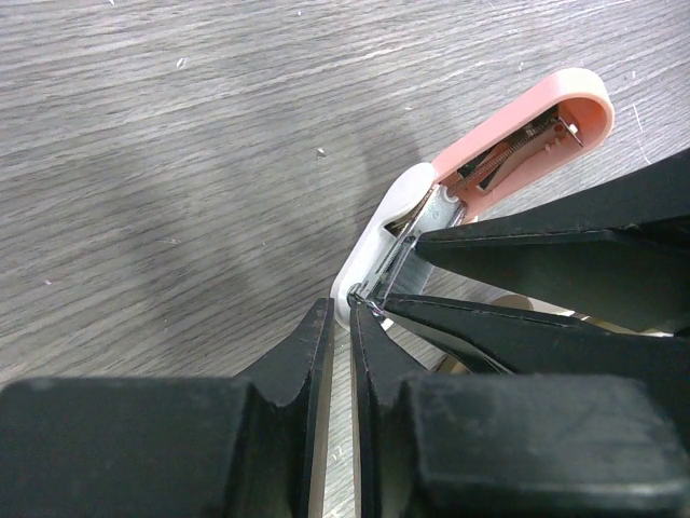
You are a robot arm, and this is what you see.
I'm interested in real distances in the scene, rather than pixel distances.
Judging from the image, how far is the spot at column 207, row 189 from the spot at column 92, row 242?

Best guess: 3.7 centimetres.

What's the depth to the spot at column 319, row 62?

Roughly 15.4 centimetres.

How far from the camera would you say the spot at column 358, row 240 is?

Roughly 16.2 centimetres from the viewpoint.

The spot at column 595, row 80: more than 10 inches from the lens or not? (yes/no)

No.

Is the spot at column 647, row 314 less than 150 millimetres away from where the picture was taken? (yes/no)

Yes.

